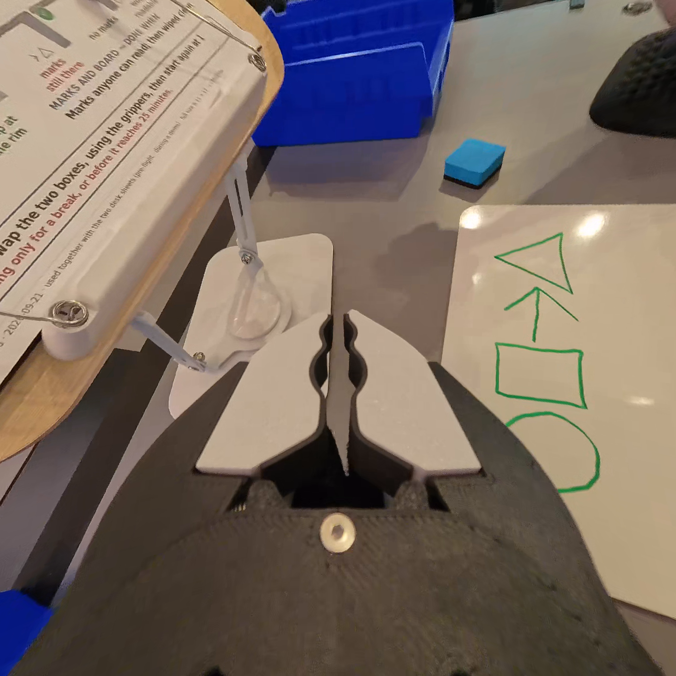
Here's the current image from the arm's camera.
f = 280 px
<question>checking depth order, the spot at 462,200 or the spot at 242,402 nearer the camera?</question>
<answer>spot at 242,402</answer>
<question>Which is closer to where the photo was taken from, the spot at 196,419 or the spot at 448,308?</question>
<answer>spot at 196,419</answer>
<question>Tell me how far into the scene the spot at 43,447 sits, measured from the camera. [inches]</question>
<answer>12.0</answer>
